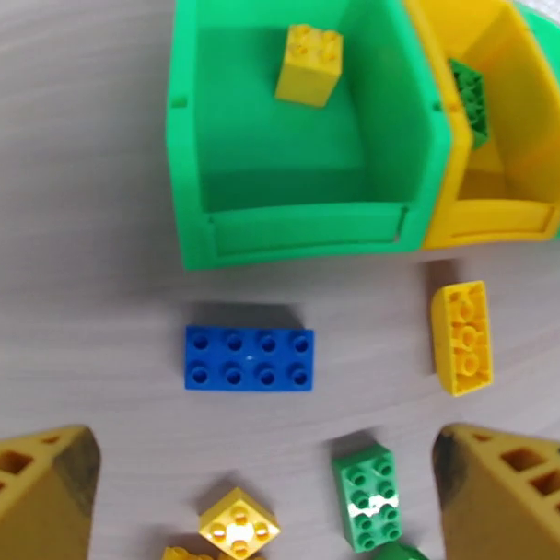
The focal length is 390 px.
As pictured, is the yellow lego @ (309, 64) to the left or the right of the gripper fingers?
Right
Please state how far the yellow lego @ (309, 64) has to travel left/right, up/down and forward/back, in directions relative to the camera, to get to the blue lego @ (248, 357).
Left by 3.2 centimeters, down by 15.3 centimeters, back by 0.6 centimeters
